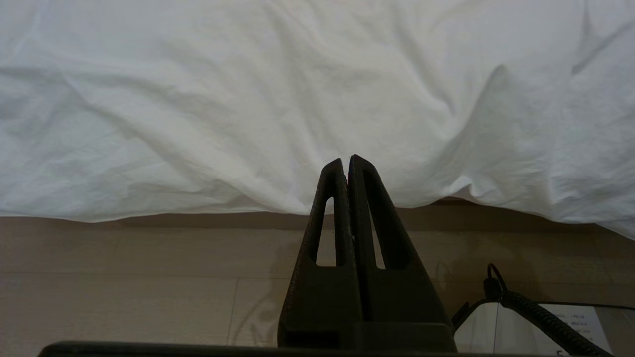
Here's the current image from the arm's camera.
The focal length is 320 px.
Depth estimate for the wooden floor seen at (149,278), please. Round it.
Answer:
0.79 m
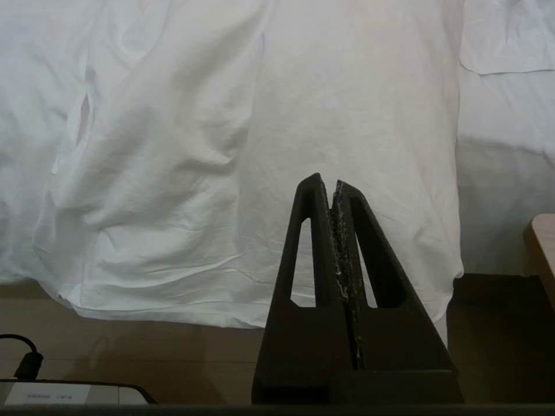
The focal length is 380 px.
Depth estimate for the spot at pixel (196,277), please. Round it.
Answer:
0.35 m
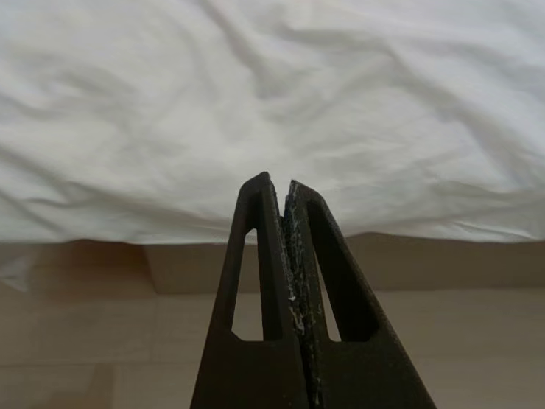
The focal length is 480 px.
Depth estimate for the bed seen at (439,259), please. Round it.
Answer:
0.83 m
